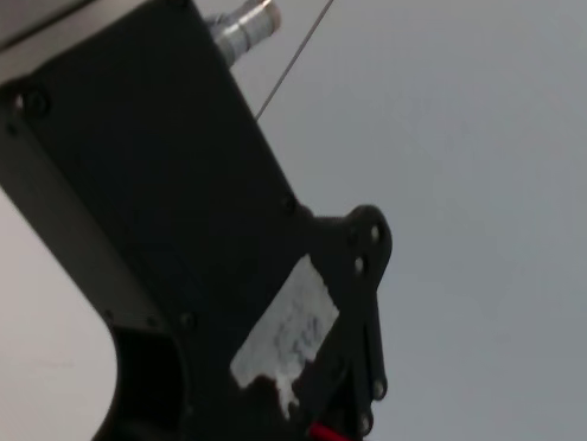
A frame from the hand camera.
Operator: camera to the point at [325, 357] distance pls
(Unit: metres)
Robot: 0.134
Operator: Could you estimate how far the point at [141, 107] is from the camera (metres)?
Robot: 0.100
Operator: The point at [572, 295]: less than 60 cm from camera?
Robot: Yes
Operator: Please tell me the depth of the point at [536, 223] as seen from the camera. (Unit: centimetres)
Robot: 35.7
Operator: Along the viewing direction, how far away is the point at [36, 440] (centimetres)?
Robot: 29.8
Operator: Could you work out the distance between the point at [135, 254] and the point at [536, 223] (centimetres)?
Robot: 29.2
